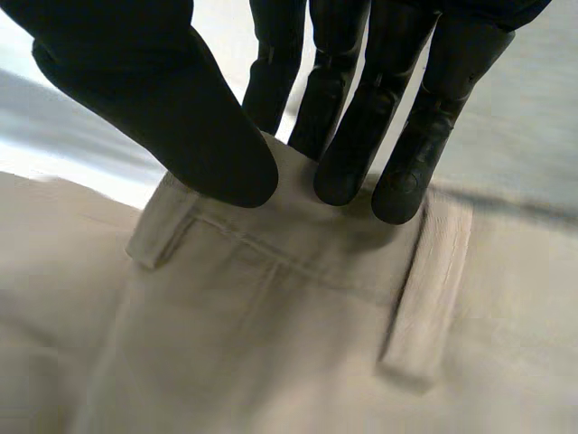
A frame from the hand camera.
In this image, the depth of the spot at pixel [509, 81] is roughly 0.588 m.
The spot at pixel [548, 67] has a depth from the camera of 0.552 m.
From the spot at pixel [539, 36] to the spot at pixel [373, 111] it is 0.639 m.
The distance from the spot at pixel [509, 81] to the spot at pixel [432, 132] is 0.610 m.
